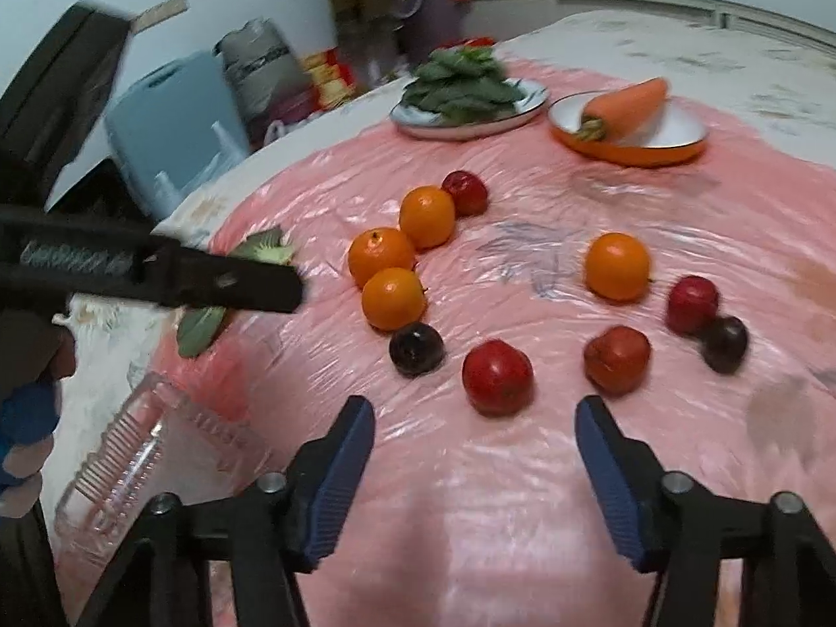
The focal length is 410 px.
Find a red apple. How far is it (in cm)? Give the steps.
Position in the image: (499, 373)
Edge pixels: (497, 340), (497, 415)
Apparent span = 415 - 340 = 75 px
Actual span: about 3.4 cm
Depth = focal length * actual span / apparent span = 410 * 3.4 / 75 = 18.6 cm
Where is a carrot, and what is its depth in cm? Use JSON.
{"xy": [612, 117], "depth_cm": 32.6}
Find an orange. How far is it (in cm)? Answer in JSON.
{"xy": [616, 260], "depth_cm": 21.7}
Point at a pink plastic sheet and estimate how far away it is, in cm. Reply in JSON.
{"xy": [473, 584], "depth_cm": 12.5}
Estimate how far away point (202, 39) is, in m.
1.067
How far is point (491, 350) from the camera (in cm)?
18.1
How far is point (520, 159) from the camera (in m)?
0.352
